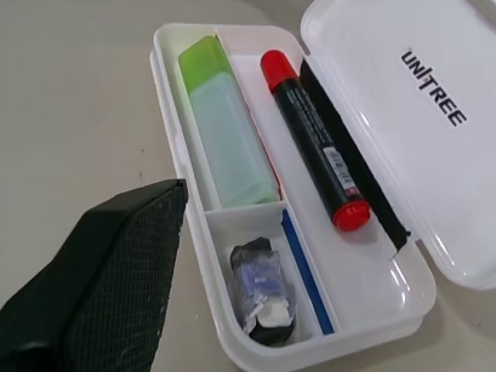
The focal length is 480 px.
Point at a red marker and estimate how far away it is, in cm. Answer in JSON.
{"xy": [347, 206], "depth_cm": 22.1}
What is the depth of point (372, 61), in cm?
28.3
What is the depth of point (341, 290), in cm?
20.3
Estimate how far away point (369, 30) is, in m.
0.289
